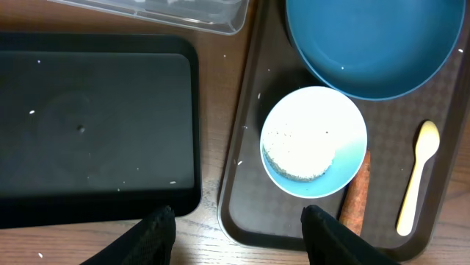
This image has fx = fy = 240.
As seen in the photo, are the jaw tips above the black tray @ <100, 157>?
no
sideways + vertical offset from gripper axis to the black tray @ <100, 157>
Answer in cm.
15.6 centimeters to the left; 7.3 centimeters down
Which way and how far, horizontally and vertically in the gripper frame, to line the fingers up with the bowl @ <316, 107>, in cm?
9.3 centimeters to the right; 2.5 centimeters down
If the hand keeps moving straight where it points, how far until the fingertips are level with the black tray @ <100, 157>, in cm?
16.0 centimeters
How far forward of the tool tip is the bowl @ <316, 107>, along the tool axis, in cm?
19.4 centimeters
